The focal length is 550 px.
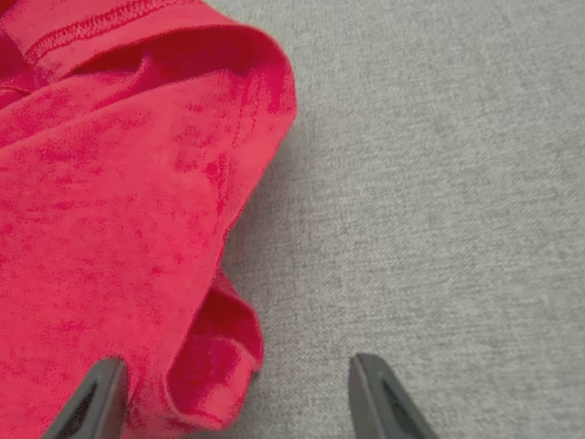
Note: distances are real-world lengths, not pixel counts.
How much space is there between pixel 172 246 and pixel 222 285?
19 millimetres

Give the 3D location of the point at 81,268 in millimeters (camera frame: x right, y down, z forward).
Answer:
(-56, 12, 140)

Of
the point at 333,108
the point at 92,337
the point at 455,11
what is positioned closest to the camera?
the point at 92,337

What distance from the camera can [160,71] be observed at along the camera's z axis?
0.180m

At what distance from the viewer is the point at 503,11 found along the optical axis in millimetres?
213

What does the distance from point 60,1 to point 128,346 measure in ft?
0.462

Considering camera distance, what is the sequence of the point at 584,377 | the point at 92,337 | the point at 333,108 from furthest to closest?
the point at 333,108 → the point at 92,337 → the point at 584,377

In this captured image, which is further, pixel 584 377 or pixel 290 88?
pixel 290 88

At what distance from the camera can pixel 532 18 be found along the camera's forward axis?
206 mm

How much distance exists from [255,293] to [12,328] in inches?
2.58

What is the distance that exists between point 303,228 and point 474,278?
0.046 metres

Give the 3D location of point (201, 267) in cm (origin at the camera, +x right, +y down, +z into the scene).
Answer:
(-2.2, 1.1, 13.0)

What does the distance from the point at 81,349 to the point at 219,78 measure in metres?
0.092

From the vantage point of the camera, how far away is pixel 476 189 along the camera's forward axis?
150 millimetres

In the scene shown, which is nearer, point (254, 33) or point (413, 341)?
point (413, 341)

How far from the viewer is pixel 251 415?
0.381 ft

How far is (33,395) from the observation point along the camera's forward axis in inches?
4.98

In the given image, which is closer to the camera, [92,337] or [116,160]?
[92,337]

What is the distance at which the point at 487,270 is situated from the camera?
5.16 inches

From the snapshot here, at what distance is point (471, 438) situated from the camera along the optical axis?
0.105 meters

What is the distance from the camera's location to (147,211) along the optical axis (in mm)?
144

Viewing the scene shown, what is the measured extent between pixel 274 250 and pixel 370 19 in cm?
12.2

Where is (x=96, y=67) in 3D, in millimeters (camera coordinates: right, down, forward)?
(-65, -50, 186)
